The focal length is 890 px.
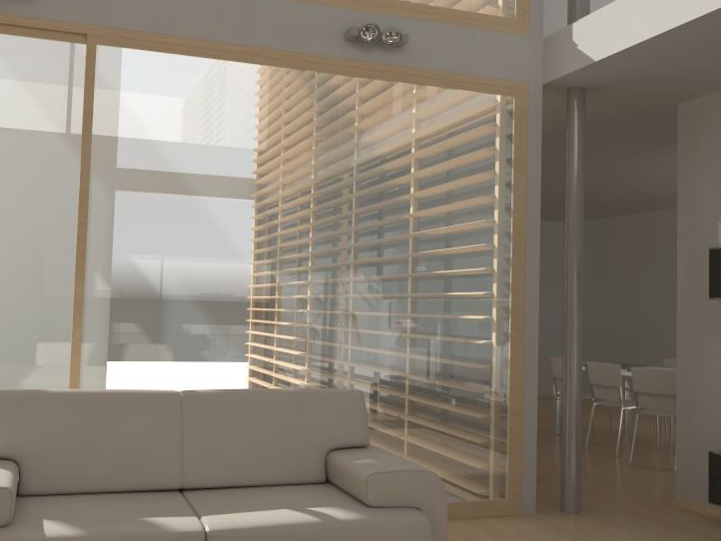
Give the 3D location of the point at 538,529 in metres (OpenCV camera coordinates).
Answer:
(1.02, 1.49, 5.11)

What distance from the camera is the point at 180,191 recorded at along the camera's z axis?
483cm

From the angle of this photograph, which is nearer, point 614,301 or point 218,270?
point 218,270

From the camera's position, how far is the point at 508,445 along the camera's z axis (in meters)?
5.45

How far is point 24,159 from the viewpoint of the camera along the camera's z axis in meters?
4.59

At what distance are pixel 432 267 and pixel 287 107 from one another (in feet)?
4.20

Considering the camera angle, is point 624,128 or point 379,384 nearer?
point 379,384

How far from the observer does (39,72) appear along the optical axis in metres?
4.63

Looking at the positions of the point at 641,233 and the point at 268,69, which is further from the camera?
the point at 641,233

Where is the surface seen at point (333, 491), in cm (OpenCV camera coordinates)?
(-12, 97, 393)

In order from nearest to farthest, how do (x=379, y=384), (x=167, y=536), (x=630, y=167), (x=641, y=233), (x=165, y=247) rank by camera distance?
(x=167, y=536)
(x=165, y=247)
(x=379, y=384)
(x=630, y=167)
(x=641, y=233)

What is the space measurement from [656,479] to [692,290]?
174 cm

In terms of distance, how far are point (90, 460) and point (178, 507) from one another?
0.48 metres

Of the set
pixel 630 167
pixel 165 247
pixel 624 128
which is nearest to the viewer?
pixel 165 247

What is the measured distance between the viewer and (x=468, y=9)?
546 centimetres

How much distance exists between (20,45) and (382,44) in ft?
6.54

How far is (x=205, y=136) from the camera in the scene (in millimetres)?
4886

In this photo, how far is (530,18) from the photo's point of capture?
5611mm

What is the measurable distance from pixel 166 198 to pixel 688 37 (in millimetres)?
2897

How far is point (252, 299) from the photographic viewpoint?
16.2ft

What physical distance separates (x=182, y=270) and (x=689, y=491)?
3576mm

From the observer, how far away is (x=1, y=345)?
4.53 m

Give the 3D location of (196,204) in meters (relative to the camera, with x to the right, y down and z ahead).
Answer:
(-0.90, -0.36, 4.86)
